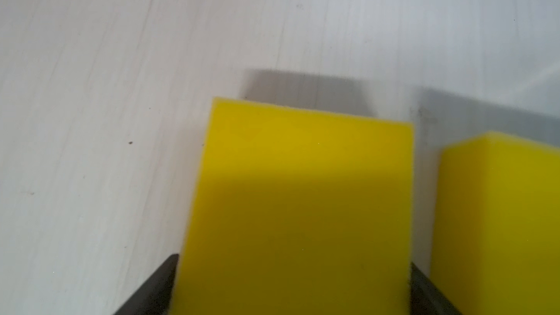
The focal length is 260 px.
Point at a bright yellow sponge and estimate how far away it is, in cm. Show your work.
Pixel: (302, 196)
Endpoints: (187, 228), (410, 232)
Size in the image = sqrt((410 - 187)^2 + (232 - 228)^2) = 223 px
True size: about 7.1 cm
Distance = focal length * true size / size in the image = 260 * 7.1 / 223 = 8.3 cm
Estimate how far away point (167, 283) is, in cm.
8.0
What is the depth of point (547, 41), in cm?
13.0
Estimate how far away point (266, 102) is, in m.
0.12
